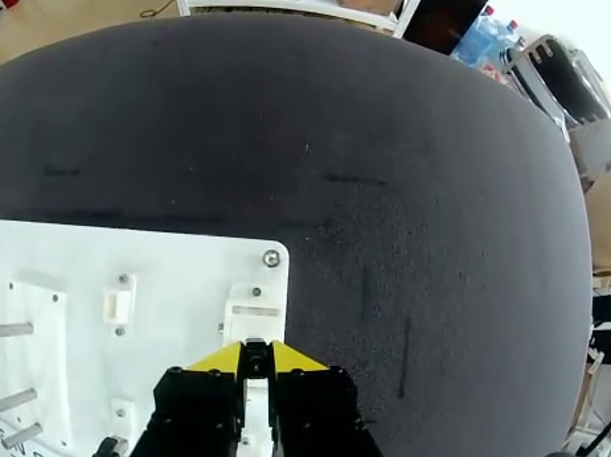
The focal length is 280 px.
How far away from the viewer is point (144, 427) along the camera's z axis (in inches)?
4.56

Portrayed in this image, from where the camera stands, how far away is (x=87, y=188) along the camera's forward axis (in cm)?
14.9

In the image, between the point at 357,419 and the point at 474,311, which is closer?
the point at 357,419

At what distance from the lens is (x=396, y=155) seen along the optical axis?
0.19 m

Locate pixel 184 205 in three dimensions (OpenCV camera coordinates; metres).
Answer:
(-0.073, -0.015, 0.159)

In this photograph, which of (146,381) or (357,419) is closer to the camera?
(357,419)

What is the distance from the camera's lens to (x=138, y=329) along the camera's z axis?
0.13 metres

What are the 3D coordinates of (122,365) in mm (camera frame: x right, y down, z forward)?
(-105, 80, 123)

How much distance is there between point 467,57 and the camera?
1179 mm

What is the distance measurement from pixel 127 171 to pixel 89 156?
1.57 inches

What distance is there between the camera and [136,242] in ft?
0.47

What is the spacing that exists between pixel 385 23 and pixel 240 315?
57.62 inches

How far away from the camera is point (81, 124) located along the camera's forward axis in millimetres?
157

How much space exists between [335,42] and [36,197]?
284 mm

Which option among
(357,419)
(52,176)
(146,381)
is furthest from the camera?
(52,176)

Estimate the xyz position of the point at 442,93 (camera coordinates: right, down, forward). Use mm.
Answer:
(136, -131, 225)

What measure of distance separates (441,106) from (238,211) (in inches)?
8.01

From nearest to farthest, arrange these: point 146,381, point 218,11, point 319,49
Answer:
point 146,381 < point 319,49 < point 218,11

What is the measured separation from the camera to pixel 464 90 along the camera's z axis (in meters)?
0.23

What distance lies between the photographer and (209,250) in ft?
0.49

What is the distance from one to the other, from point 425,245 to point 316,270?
0.08 meters

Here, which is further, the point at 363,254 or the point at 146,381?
the point at 363,254

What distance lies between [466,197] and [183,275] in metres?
0.21
